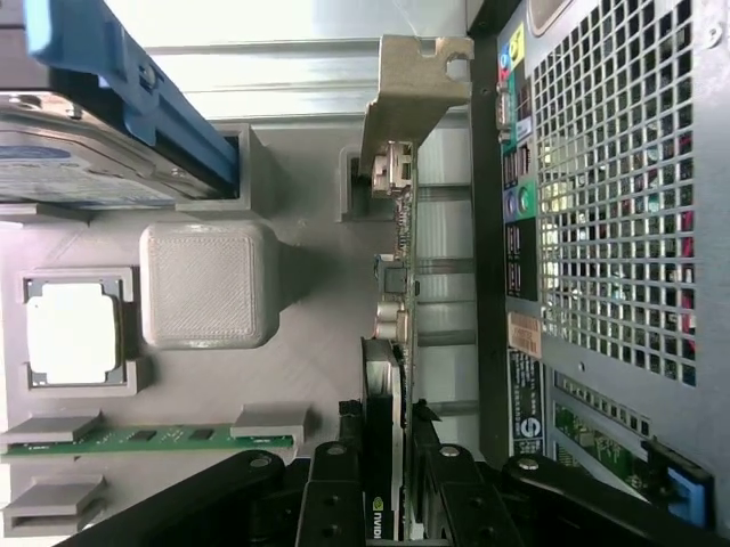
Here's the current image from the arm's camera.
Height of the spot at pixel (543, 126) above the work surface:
6.4 centimetres
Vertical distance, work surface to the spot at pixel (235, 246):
14.4 centimetres
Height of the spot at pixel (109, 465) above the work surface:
0.0 centimetres
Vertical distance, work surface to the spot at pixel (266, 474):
14.9 centimetres
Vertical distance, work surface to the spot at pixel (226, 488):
15.4 centimetres
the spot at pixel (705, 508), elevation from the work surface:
14.6 centimetres
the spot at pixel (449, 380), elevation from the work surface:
0.0 centimetres
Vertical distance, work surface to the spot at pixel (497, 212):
1.7 centimetres
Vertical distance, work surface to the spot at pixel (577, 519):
16.0 centimetres
